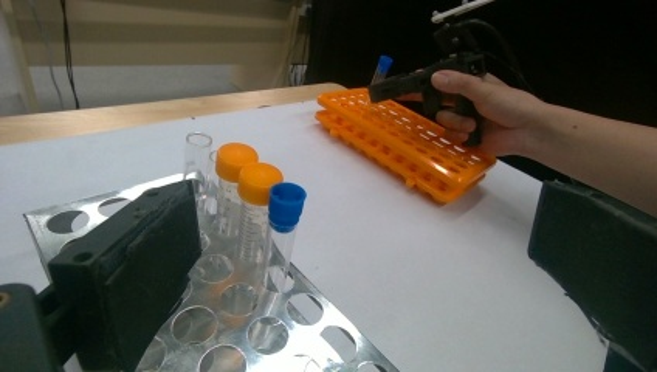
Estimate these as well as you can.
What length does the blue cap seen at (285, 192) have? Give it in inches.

It's about 0.9 in long.

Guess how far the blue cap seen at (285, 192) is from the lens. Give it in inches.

6.2 in, roughly.

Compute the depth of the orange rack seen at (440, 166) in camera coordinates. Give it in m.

Roughly 0.396 m from the viewpoint.

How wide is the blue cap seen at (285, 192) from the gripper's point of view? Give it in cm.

That'd be about 1.4 cm.

